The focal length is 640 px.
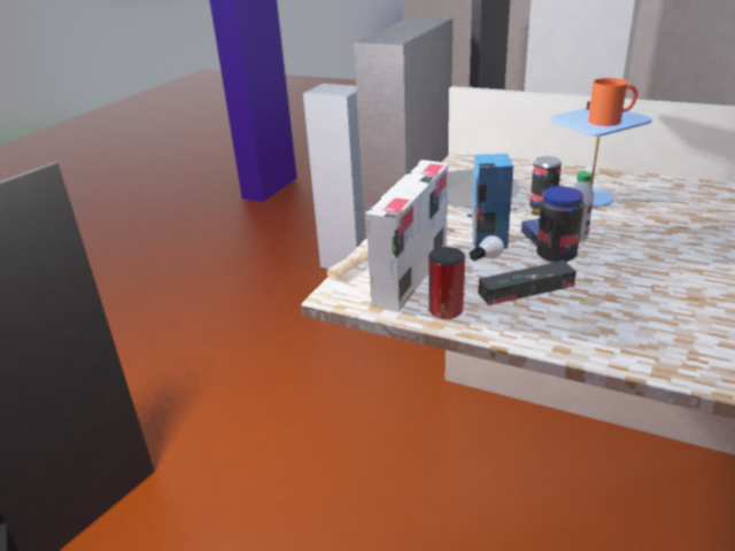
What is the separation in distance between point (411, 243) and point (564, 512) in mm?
1114

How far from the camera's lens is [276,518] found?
1894mm

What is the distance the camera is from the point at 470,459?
2051 millimetres

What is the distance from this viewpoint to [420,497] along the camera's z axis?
1933 millimetres

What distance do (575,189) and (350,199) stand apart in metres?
1.667

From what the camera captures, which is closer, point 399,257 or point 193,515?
point 399,257

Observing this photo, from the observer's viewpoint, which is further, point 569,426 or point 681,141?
point 569,426

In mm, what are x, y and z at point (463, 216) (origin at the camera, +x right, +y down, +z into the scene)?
(231, -143, 1545)

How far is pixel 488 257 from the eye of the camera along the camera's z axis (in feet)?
4.406

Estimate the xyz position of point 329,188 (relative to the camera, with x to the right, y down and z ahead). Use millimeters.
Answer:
(-175, -394, 2908)

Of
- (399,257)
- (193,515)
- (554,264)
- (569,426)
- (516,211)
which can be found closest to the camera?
(399,257)

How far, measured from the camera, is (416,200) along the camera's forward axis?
1.176 meters

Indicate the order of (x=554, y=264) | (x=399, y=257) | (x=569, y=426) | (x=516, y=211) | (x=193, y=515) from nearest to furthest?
(x=399, y=257) < (x=554, y=264) < (x=516, y=211) < (x=193, y=515) < (x=569, y=426)

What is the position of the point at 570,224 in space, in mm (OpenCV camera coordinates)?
(405, -102, 1280)

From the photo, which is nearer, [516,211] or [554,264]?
[554,264]

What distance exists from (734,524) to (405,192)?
1422 millimetres

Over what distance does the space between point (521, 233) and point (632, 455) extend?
1011 millimetres

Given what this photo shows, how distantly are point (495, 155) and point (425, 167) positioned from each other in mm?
165

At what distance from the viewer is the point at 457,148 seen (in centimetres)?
191.8

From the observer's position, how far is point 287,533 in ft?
6.062

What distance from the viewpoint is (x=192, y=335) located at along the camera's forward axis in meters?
2.717

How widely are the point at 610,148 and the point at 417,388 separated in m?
1.093

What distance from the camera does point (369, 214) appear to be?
1122 millimetres
